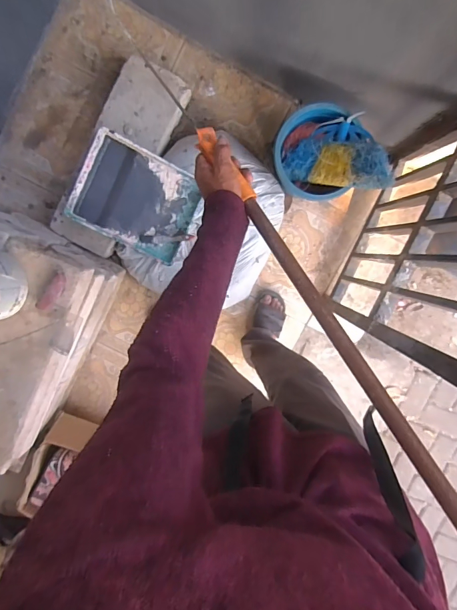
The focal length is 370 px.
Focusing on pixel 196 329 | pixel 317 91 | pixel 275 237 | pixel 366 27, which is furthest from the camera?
pixel 317 91

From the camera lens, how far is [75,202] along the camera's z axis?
1.148 m

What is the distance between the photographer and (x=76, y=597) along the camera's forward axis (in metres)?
0.152

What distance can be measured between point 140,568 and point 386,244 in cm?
133.4

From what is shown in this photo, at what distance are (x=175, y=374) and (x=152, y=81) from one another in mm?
1108

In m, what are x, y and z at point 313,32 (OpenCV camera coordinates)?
(0.203, -0.650, 0.894)

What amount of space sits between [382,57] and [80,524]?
1.044 metres

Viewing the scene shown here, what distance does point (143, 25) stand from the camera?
1217mm

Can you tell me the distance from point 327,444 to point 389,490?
0.089 m

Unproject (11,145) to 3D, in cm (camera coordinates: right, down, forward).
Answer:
(-74.4, -54.4, 125.7)

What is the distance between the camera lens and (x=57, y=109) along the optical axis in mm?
1254

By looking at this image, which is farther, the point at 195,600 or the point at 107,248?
the point at 107,248

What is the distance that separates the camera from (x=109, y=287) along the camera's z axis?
1205mm

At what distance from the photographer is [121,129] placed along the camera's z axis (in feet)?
3.821

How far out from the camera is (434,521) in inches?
70.34

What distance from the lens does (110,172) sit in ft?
3.820

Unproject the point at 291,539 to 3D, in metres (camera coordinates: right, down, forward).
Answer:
(0.043, 0.160, 0.257)

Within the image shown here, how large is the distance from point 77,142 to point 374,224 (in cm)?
104.1

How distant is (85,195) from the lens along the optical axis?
1186 mm

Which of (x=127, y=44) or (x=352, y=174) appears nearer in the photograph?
(x=352, y=174)

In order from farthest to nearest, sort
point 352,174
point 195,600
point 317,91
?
point 317,91 → point 352,174 → point 195,600

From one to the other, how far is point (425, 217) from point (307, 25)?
52.8cm
